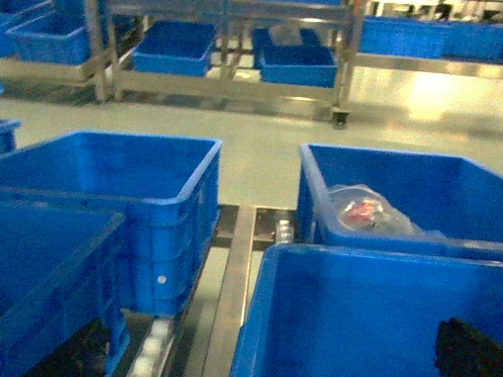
Input: Is the claw right of the ribbed blue crate seen at x=168, y=207?
Output: Yes
Input: Moving the gripper 60 cm ahead, are its fingertips carried past the ribbed blue crate seen at x=168, y=207?
Output: Yes
